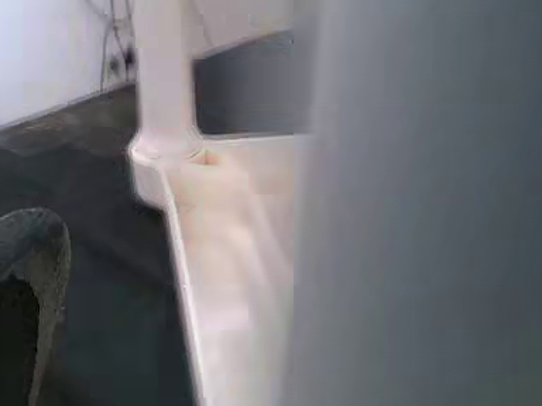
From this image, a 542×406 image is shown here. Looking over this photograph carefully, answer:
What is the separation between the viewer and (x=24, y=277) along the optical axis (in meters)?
0.077

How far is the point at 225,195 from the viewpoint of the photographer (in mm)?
362

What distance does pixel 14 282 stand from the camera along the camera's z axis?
0.075m

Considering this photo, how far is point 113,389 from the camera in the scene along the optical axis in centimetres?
27.5

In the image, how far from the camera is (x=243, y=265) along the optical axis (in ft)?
1.002

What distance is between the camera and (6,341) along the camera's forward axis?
0.241 feet

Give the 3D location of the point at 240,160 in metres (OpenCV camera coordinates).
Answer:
(-0.021, -0.030, 0.398)

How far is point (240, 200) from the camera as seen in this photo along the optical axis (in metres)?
0.359

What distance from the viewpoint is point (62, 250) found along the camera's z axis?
9.1 cm

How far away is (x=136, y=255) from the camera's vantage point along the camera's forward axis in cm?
36.3

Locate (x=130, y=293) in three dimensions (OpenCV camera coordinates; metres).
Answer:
(-0.082, 0.053, 0.331)
